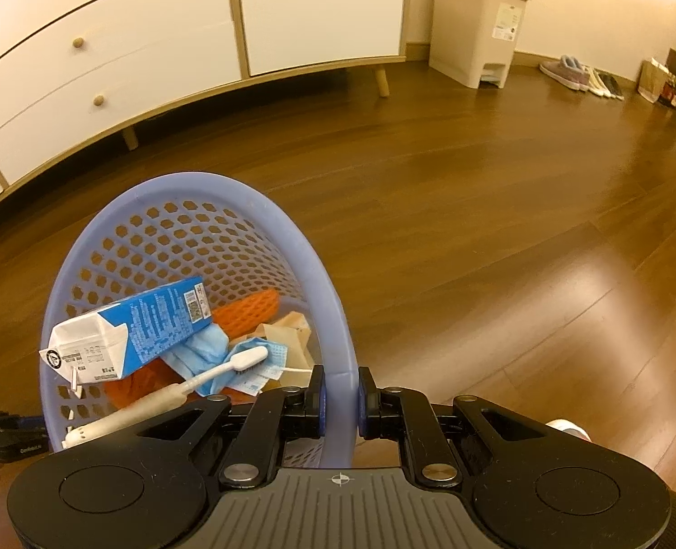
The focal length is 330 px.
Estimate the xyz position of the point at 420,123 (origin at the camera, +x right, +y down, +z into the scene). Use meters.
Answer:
(0.199, -0.369, 0.725)

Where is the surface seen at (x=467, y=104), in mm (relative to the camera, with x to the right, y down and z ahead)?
(374, -499, 821)

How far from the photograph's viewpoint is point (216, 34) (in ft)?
1.613

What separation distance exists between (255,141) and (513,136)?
2.121 ft

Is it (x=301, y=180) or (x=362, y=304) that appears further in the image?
(x=301, y=180)

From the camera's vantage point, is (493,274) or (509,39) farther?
(509,39)

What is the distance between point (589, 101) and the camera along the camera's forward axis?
108.0 cm

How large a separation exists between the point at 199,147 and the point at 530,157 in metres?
0.771

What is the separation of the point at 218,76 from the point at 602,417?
902 millimetres

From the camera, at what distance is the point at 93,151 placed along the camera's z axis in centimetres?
67.0

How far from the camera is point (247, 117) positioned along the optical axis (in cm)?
72.0

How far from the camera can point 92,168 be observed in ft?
2.047

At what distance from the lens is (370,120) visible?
0.715 meters

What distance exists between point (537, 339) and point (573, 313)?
0.327 feet

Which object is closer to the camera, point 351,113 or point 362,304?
point 362,304

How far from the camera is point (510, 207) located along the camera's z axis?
0.558 m

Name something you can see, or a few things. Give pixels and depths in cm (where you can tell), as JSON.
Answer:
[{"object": "blue face mask", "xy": [214, 356]}, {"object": "paper bag", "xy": [656, 83]}, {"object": "lavender mesh basket", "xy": [192, 185]}, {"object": "beige pedal bin", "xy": [476, 31], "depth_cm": 74.4}, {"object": "white toothbrush", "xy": [196, 383]}]

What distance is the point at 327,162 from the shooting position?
605 mm
